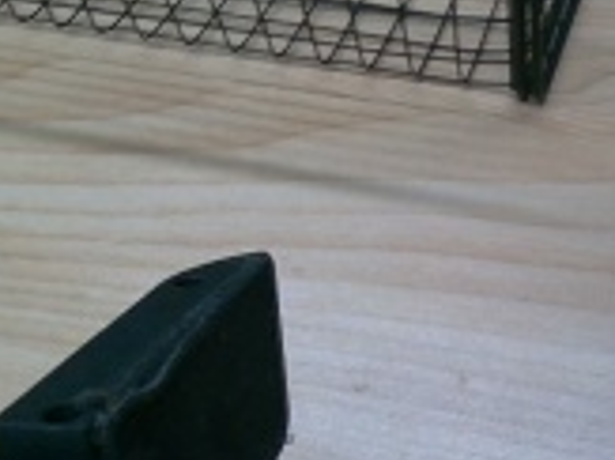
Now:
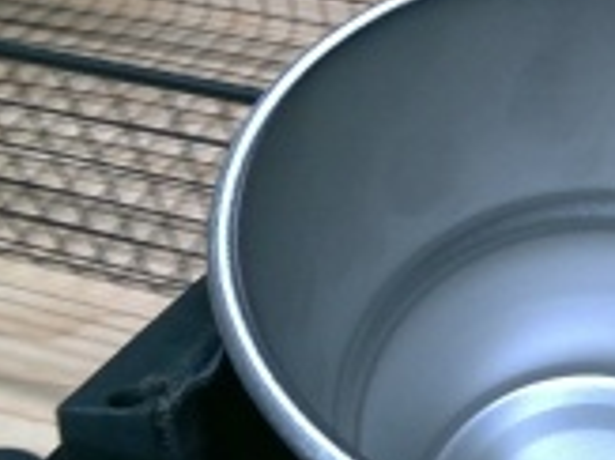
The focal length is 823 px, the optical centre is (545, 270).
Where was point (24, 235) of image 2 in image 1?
out of view
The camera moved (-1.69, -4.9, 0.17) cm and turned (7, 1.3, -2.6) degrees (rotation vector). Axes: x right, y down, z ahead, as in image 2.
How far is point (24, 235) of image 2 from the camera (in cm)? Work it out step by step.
Same point in image 1: out of view, so can't triangulate
Depth ≈ 24.6 cm
